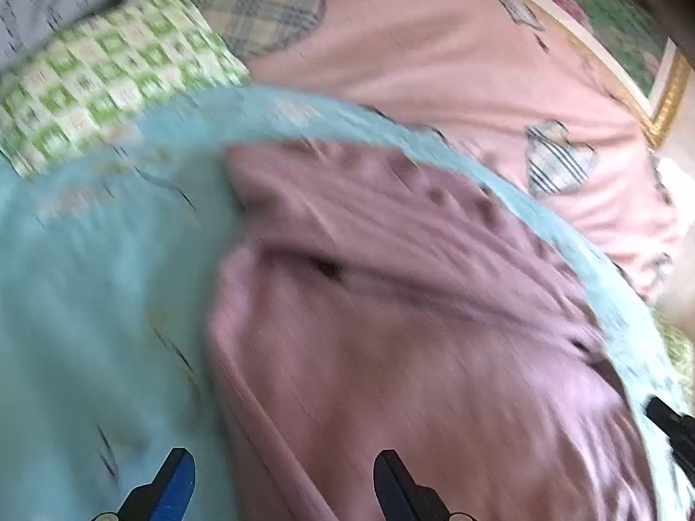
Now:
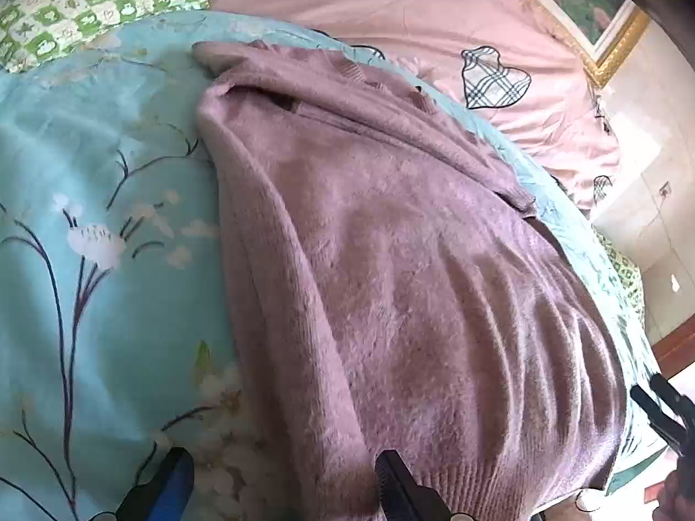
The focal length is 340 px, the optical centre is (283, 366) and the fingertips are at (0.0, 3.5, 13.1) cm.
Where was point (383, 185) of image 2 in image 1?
[439, 416]
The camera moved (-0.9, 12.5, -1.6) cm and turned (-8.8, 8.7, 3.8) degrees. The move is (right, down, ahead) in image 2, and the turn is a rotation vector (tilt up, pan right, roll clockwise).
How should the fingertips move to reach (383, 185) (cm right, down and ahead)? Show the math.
Same point in image 1: (439, 416)
Lens distortion: too large to triangulate
Estimated depth ≈ 21.2 cm
Right of the camera ≈ 7.1 cm
Down from the camera ≈ -13.0 cm
From the fingertips = (right, down, depth) − fingertips = (7.1, -13.0, 21.2) − (0.0, 3.5, 13.1) = (7.1, -16.5, 8.1) cm
Would the fingertips close on that exact spot? no
